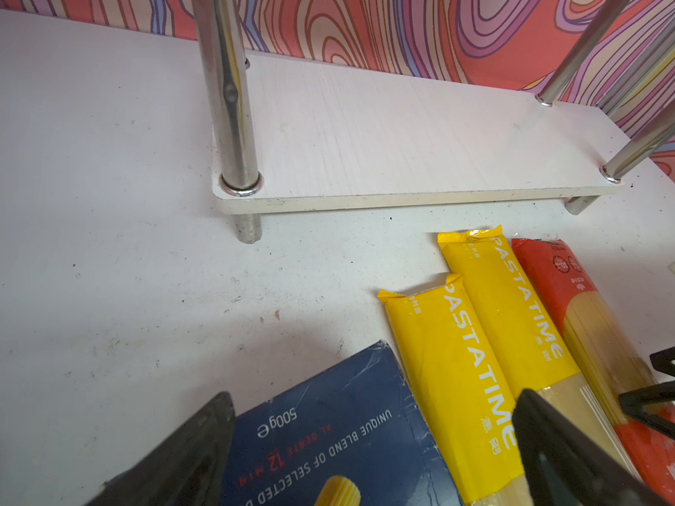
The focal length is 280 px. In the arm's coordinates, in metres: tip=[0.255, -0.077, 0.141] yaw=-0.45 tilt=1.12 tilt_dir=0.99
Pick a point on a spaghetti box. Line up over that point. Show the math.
Spaghetti box: at (342, 434)
Going straight down, the gripper lands at: (337, 432)
Offset right in the image ≈ 0.003 m
Offset up in the image ≈ -0.001 m
Image right, in the arm's axes = (cos(yaw), sin(yaw)) = (cos(-0.45), sin(-0.45)) = (0.900, -0.435)
Image up, in the arm's axes = (-sin(yaw), cos(yaw)) = (0.435, 0.900)
Move = offset right × image right + offset up × image up = 0.003 × (0.900, -0.435) + (-0.001) × (0.435, 0.900) = (0.002, -0.002) m
Target = tip + move = (0.255, -0.077) + (0.002, -0.002) = (0.257, -0.079) m
Distance to move = √(0.002² + (-0.002)²) = 0.003 m
Lined up before moving (within 0.02 m)? 0.003 < 0.02, so yes
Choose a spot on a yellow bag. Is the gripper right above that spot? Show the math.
Yellow bag: at (463, 396)
Going straight down, the gripper lands at: (337, 432)
Offset right in the image ≈ 0.102 m
Offset up in the image ≈ 0.027 m
Image right, in the arm's axes = (cos(yaw), sin(yaw)) = (cos(-0.45), sin(-0.45)) = (0.900, -0.435)
Image up, in the arm's axes = (-sin(yaw), cos(yaw)) = (0.435, 0.900)
Move = offset right × image right + offset up × image up = 0.102 × (0.900, -0.435) + 0.027 × (0.435, 0.900) = (0.104, -0.020) m
Target = tip + move = (0.255, -0.077) + (0.104, -0.020) = (0.359, -0.097) m
Distance to move = √(0.104² + (-0.020)²) = 0.106 m
Lined up (within 0.02 m)? 0.106 ≥ 0.02, so no
